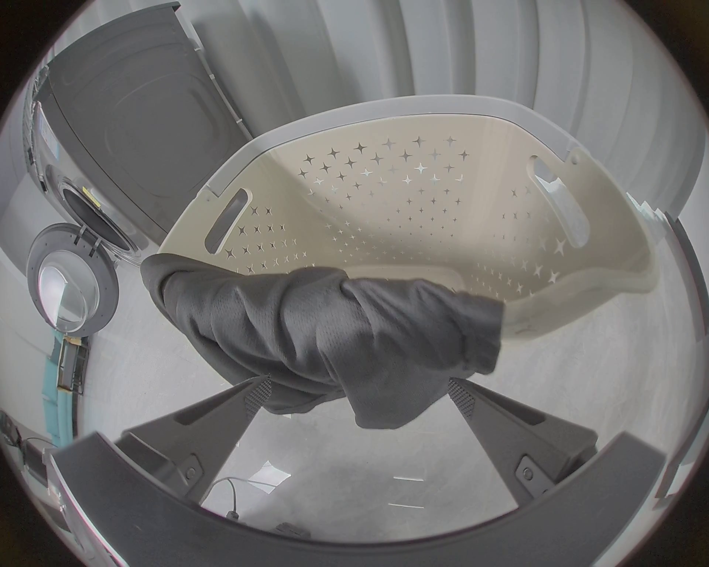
[request] Can you see the garment?
[reply] Yes
[request] The point at column 316, row 224 and the point at column 373, row 150: which of them is farther from the lens? Tell me briefly.
[reply] The point at column 316, row 224 is the farther one.
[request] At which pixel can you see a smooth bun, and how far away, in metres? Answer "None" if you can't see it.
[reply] None
[request] Point to the basket, then give the depth in metres. Answer "None" if you can't see it.
[reply] column 384, row 112, 0.190 metres
